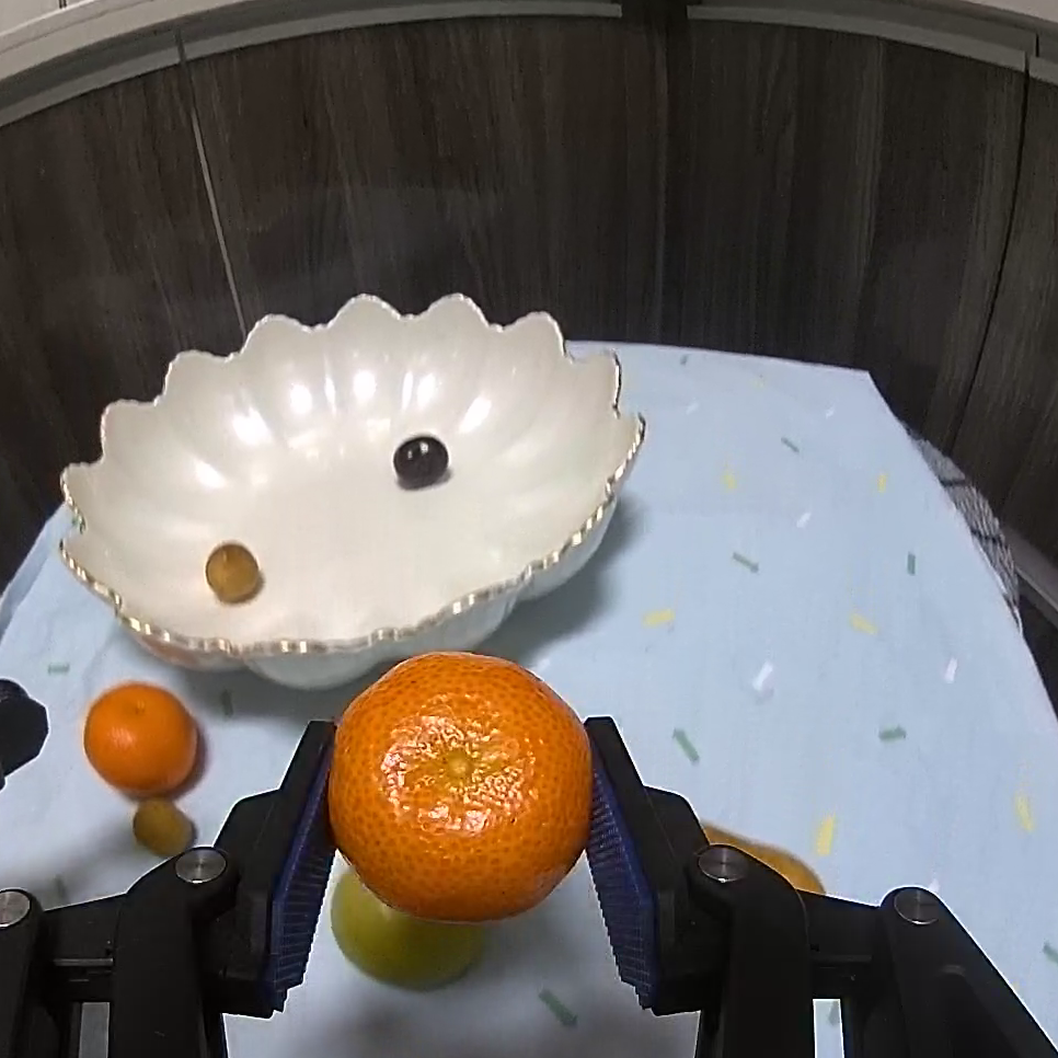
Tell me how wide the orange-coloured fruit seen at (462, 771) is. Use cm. 4.0cm
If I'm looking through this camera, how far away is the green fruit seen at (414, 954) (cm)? 16.9cm
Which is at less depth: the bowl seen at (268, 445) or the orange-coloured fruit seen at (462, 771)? the orange-coloured fruit
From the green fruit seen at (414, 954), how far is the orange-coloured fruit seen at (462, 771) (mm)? 114mm
